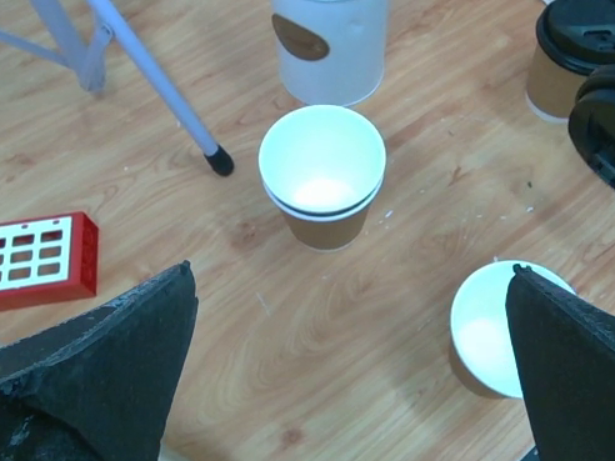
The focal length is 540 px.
Is the red block near (24, 261) to the gripper's left or to its right? To reach the red block near (24, 261), the hand has to go left.
distance from camera to the red block near (24, 261) (mm)? The red block near (24, 261) has a depth from the camera of 415 millimetres.
